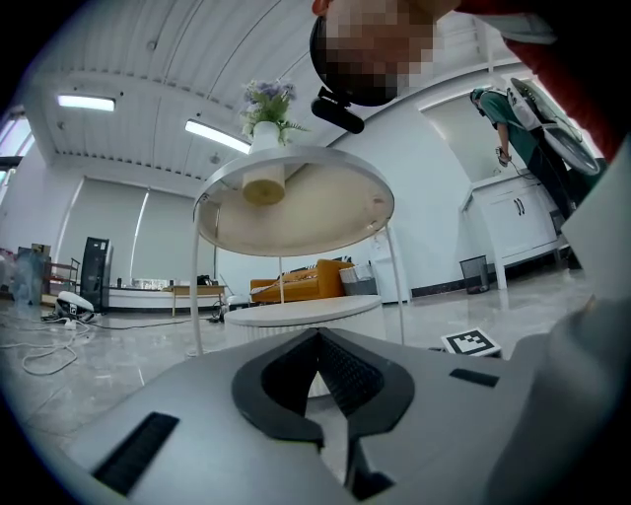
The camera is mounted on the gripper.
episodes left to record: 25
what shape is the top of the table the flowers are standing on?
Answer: The tabletop is round.
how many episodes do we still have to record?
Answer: 25 episodes
Camera-wise, the spot at (262, 166) or the flower vase at (265, 129), which is closer?
Answer: The spot at (262, 166)
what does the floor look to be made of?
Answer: Shiny tile or polished stone
The orange sofa at (295, 287) or the spot at (378, 287), which one's closer?
Answer: The spot at (378, 287)
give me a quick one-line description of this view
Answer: A fisheye view past a gripper shows a vase of flowers on a table in a bright room, with an orange sofa behind and two people nearby on the right.
